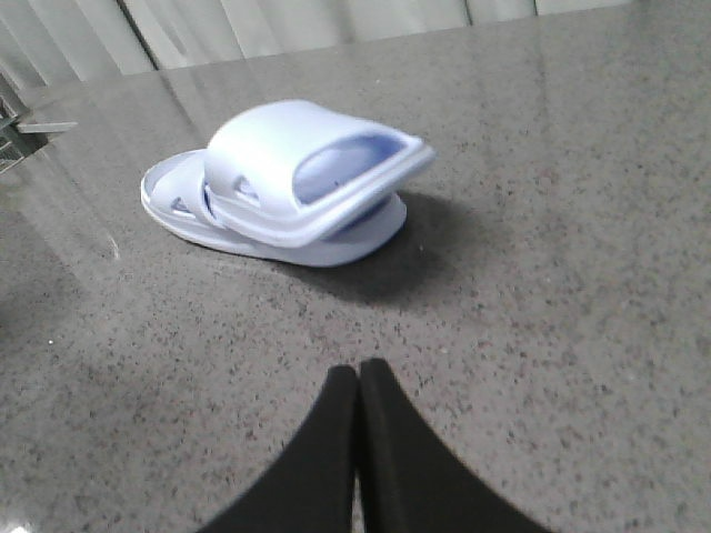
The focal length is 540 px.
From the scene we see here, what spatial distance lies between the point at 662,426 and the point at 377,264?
17.2cm

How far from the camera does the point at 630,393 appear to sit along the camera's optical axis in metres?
0.21

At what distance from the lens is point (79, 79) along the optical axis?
1.12 metres

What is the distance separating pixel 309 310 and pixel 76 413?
14.5 cm

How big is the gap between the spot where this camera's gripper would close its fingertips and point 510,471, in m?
0.12

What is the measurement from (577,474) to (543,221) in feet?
0.50

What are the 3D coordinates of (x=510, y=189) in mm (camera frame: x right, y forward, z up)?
(95, 343, 41)

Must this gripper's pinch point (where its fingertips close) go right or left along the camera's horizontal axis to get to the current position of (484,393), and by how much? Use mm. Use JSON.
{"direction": "right", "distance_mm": 53}

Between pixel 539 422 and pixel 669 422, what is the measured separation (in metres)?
0.04

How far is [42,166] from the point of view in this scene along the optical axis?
73.0 cm

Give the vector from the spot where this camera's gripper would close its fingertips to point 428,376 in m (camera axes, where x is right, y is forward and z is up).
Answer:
(0.031, 0.133, -0.024)

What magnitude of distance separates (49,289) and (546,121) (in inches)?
16.06

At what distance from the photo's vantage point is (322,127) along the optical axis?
28.9 cm

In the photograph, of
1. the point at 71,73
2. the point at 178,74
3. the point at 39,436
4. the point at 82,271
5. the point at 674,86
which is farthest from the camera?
the point at 71,73

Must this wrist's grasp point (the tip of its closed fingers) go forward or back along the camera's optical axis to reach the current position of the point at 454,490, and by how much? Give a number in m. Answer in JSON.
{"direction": "back", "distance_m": 0.049}

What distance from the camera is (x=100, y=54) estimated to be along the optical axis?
3.407 ft

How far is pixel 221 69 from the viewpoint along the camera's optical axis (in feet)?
2.70

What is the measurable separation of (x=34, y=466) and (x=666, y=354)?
1.024 ft

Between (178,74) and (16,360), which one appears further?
(178,74)

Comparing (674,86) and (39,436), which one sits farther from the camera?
(674,86)

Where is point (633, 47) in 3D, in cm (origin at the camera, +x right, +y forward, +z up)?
(21.8, 43.7, 16.6)

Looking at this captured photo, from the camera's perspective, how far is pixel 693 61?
1.281 ft

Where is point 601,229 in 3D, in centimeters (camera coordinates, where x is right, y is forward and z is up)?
(12.8, 28.9, 1.4)

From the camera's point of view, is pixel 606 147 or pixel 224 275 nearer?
pixel 606 147

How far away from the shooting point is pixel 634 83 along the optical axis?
1.291ft

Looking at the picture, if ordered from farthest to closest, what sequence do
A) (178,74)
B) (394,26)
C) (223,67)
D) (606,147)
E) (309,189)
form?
(178,74) → (223,67) → (394,26) → (606,147) → (309,189)

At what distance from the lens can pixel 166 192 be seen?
0.41 meters
